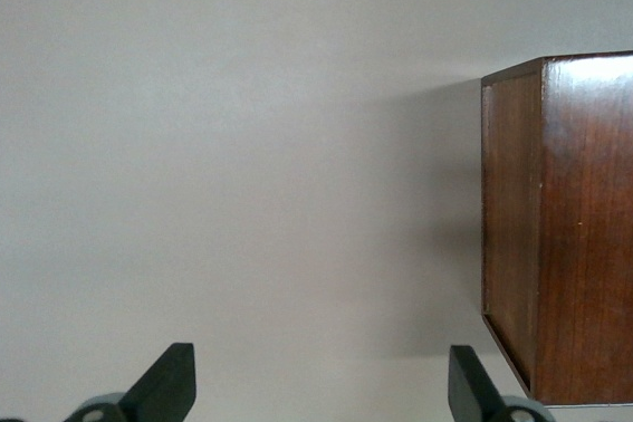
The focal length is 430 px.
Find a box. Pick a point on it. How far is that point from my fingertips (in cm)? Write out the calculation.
Where the fingertips would meet: at (321, 368), depth ≈ 16.4 cm
Box: at (591, 222), depth ≈ 39.7 cm
Ahead = object depth - fingertip depth = 39.7 - 16.4 = 23.3 cm
Right of the fingertips ≈ 23.4 cm
Down from the fingertips ≈ -4.6 cm
Total distance = √(ahead² + right² + down²) = √(23.3² + 23.4² + (-4.6)²) = 33.3 cm
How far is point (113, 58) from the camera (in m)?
0.598
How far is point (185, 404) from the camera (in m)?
0.146
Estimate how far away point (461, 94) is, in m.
0.585
